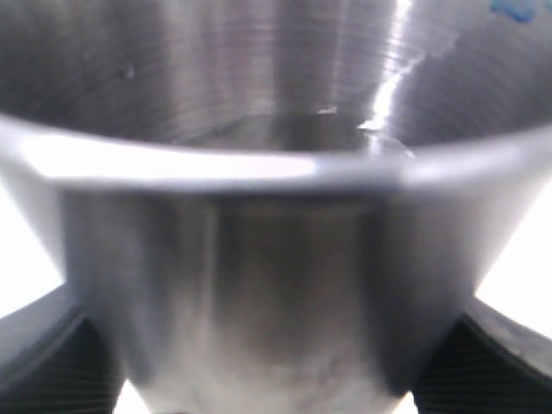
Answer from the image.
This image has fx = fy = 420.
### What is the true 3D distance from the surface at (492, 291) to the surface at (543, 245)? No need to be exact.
5 centimeters

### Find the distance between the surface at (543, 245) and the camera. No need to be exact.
30 centimeters

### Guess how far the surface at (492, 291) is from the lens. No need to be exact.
30 centimeters

